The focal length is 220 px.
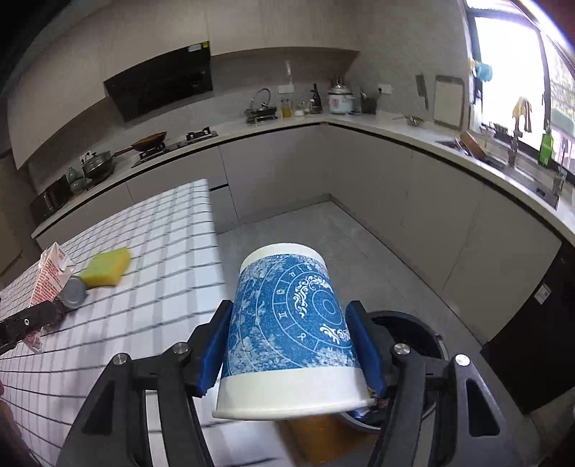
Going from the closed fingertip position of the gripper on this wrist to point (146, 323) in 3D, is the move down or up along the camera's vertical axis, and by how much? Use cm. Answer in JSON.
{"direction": "down", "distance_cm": 4.7}

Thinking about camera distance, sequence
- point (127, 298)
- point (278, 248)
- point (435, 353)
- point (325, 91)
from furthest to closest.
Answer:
point (325, 91)
point (435, 353)
point (127, 298)
point (278, 248)

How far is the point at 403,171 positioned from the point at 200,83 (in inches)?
66.91

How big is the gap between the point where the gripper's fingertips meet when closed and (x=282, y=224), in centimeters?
169.7

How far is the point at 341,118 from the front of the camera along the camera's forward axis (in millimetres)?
1436

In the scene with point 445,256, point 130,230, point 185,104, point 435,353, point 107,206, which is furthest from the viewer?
point 185,104

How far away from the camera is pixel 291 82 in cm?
168.2

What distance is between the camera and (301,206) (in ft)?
6.40

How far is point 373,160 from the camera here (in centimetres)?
121.7

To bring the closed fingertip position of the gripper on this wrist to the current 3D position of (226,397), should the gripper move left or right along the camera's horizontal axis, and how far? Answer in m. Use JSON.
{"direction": "left", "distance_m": 0.023}

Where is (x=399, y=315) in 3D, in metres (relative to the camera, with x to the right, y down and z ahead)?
(0.212, 0.131, 0.372)

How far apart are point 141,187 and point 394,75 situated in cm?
214.4

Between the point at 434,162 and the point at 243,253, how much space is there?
4.413 feet

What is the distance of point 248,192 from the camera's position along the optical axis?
1698 mm

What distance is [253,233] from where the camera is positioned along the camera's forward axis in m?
1.77

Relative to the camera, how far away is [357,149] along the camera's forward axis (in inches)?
51.60

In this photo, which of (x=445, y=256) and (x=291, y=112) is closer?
(x=445, y=256)

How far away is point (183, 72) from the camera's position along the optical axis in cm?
118.9

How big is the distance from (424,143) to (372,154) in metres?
0.43

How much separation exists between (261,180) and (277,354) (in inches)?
67.53

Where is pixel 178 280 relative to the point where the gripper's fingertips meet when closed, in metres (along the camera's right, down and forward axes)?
(-0.138, 0.004, 0.117)

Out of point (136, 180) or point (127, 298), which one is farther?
point (136, 180)

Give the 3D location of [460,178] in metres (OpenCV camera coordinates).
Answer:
(0.731, -0.297, 0.699)

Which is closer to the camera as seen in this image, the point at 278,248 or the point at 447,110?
the point at 278,248

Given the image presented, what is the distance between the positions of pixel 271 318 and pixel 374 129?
4.327 feet

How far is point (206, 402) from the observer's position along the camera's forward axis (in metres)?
0.13

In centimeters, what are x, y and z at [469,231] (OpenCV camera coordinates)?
(80.8, -7.3, 74.0)
